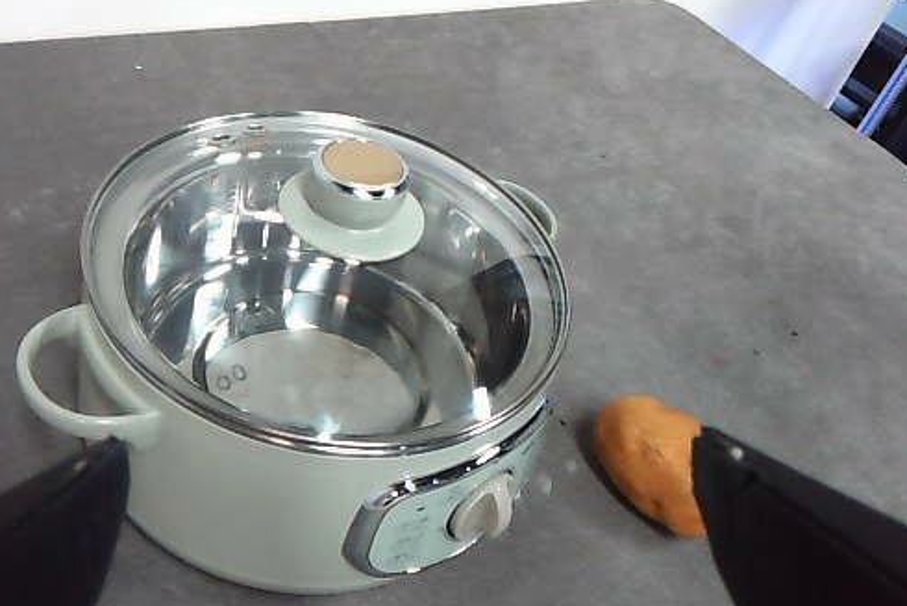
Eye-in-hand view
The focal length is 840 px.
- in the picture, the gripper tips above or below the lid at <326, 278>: Below.
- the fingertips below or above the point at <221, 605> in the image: Above.
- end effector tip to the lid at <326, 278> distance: 40.0 cm.
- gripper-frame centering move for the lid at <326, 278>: Left: 5.4 cm, down: 10.6 cm.
